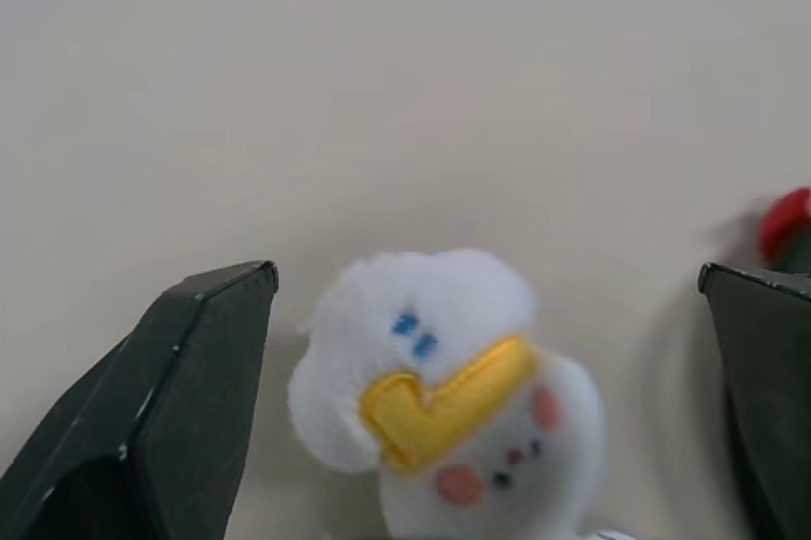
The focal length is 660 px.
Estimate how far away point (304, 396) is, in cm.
12.7
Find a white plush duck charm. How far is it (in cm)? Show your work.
Pixel: (438, 400)
Opposite edges: (335, 281), (573, 528)
Size in the image = √((573 - 335)² + (528 - 281)²) = 343 px
Real size ≈ 6.6 cm
Depth = focal length · real size / size in the image = 660 · 6.6 / 343 = 12.7 cm
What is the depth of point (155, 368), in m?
0.066
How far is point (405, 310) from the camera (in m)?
0.127
